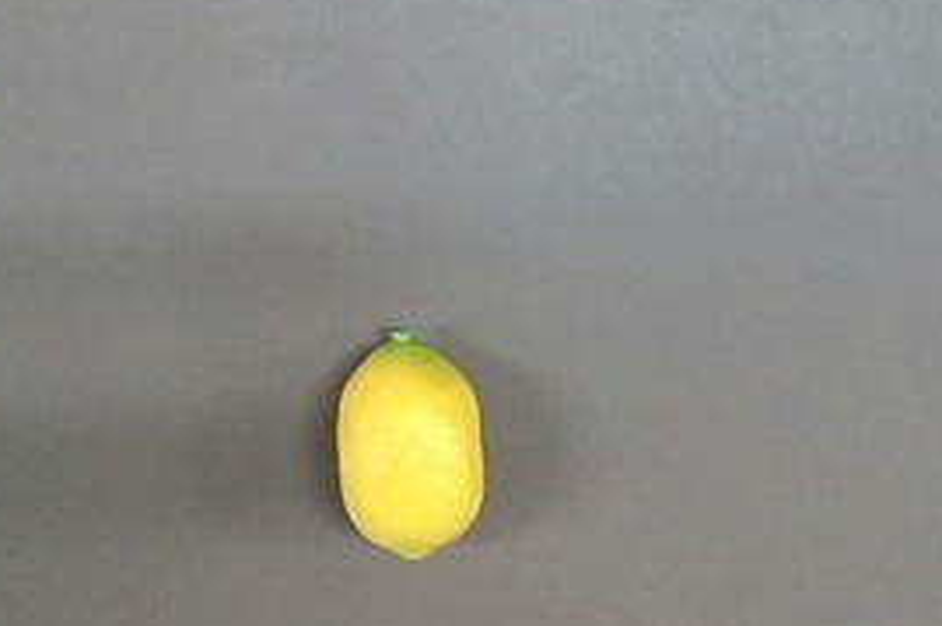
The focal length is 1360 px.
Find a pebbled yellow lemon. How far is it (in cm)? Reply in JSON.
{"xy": [414, 480], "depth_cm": 53.3}
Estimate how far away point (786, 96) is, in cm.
57.9
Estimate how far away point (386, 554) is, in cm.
59.3
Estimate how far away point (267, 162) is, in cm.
57.3
